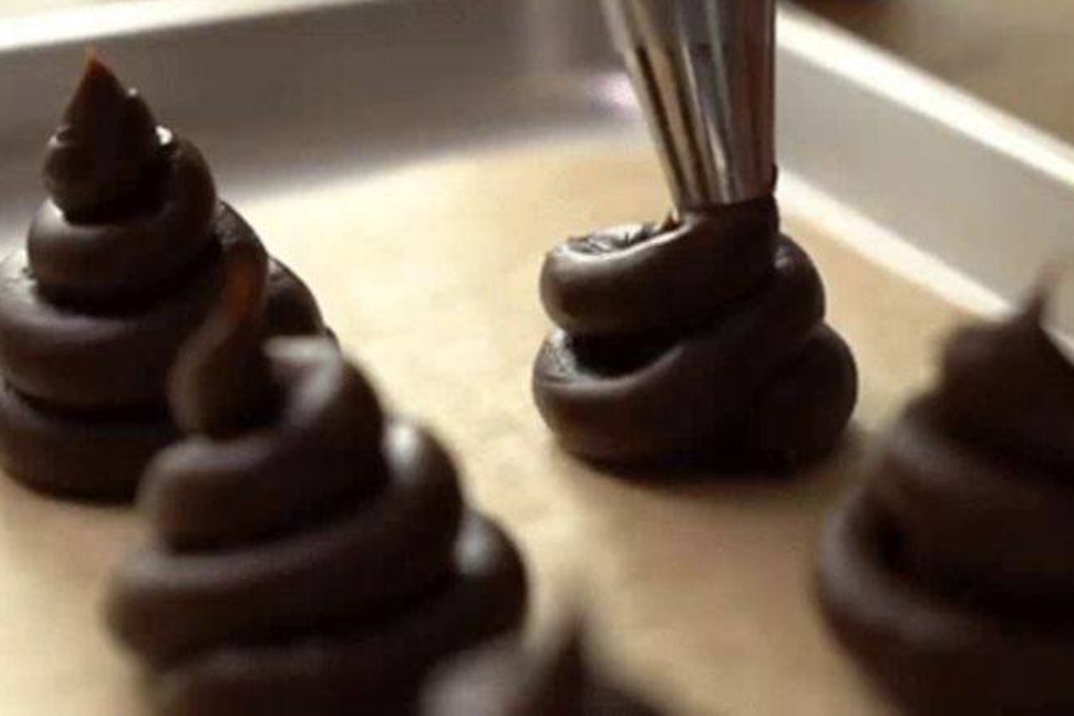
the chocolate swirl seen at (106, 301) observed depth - 15.2 in
